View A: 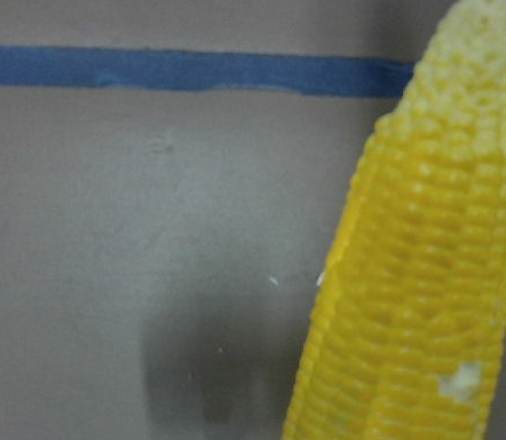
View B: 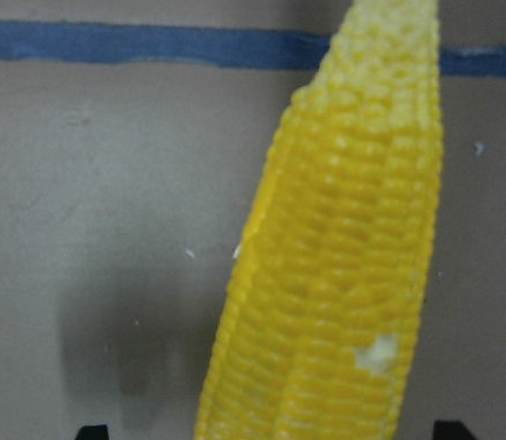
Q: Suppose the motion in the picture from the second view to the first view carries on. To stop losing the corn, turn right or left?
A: right
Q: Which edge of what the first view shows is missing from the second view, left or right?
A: left
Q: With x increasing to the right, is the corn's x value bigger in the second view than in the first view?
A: no
